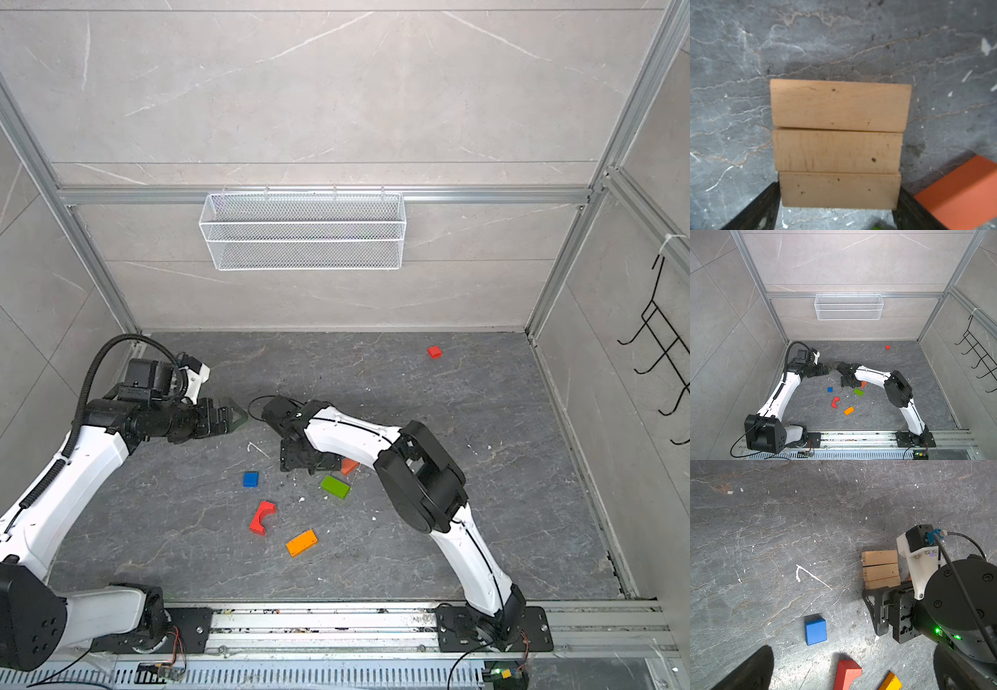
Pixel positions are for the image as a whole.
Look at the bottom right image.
In this picture, the red arch near (844, 686) is left of the gripper or right?
Left.
how far sideways is the blue cube near (815, 630) from the tool tip
Answer in cm. Spell it out.
Left: six centimetres.
I'd like the distance from the camera to the blue cube near (815, 630). Answer in cm. Spell it out.
Twenty-five centimetres.
What's the along-axis gap between the gripper tips and the red arch near (844, 686)? Answer in cm. Spell it out.
Eight centimetres.
